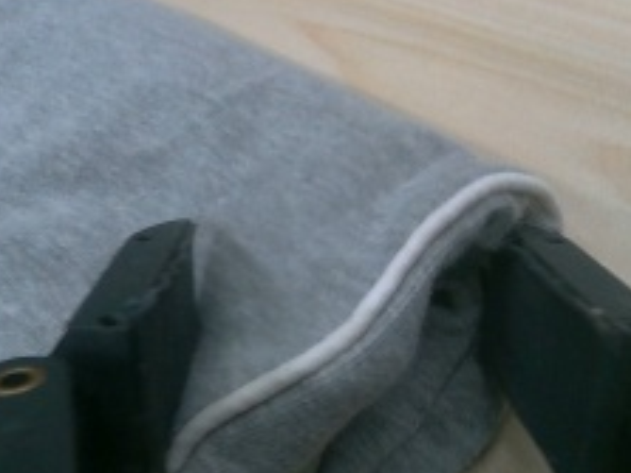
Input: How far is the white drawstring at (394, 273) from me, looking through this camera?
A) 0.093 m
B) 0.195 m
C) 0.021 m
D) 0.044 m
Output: A) 0.093 m
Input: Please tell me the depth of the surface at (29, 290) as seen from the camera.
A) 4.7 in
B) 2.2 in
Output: A) 4.7 in
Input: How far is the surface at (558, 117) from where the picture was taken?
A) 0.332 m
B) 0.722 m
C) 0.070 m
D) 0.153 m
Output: D) 0.153 m
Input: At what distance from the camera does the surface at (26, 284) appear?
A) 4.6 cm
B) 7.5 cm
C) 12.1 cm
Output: C) 12.1 cm
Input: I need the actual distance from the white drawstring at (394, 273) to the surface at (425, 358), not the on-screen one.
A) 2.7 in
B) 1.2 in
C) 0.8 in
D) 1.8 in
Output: B) 1.2 in
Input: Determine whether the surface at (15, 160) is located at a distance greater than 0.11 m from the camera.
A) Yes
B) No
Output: A) Yes
